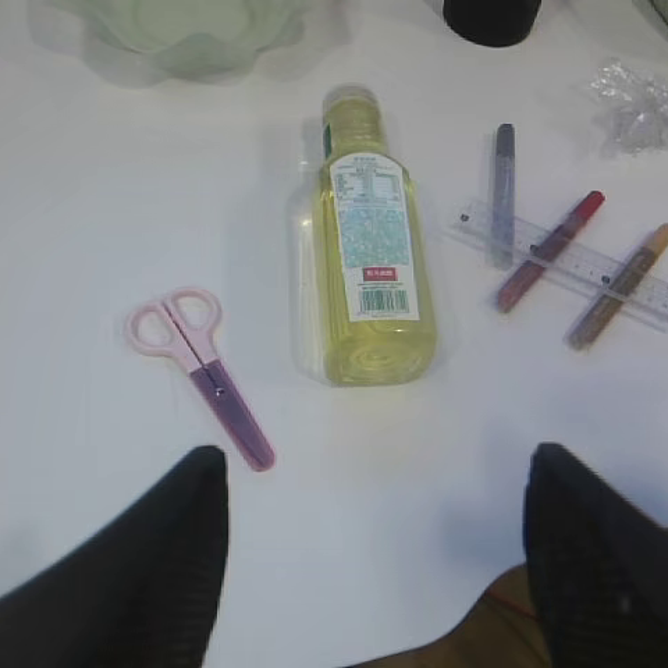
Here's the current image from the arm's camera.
(1) Suppose a fan blew on the pink scissors seen at [189, 347] from the side that faces away from the centre of the picture. Which way would it get pushed, right or left?
1) right 2) left
Solution: 1
(2) Would the pink scissors seen at [189, 347] be left of centre in a horizontally flipped copy of this image?
1) yes 2) no
Solution: 2
